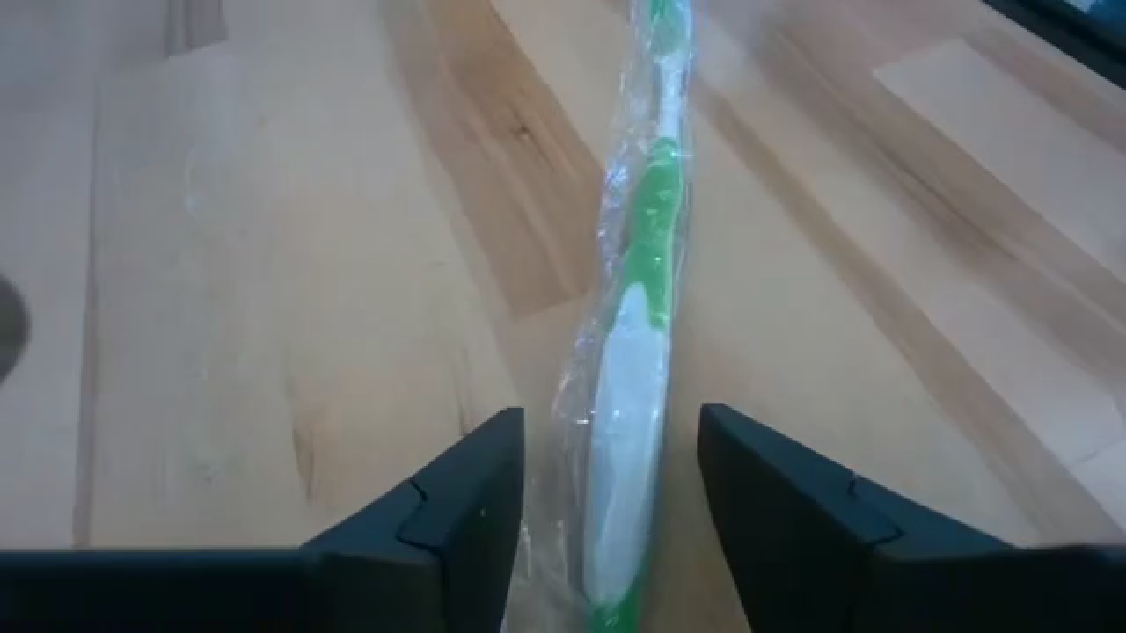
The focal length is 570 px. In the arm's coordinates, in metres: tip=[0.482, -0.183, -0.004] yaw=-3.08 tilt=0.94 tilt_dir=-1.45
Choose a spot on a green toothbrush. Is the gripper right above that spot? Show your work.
Green toothbrush: at (628, 352)
Going straight down, the gripper lands at: (619, 421)
Gap right in the image ≈ 0.003 m
Gap up in the image ≈ 0.013 m
Image right, in the arm's axes = (cos(yaw), sin(yaw)) = (cos(-3.08), sin(-3.08)) = (-0.998, -0.062)
Image up, in the arm's axes = (-sin(yaw), cos(yaw)) = (0.062, -0.998)
Move = gap right * image right + gap up * image up = 0.003 * (-0.998, -0.062) + 0.013 * (0.062, -0.998) = (-0.002, -0.013) m
Target = tip + move = (0.482, -0.183) + (-0.002, -0.013) = (0.480, -0.196) m
Length of the move = sqrt((-0.002)^2 + (-0.013)^2) = 0.013 m
Lined up (within 0.02 m)? 0.013 < 0.02, so yes
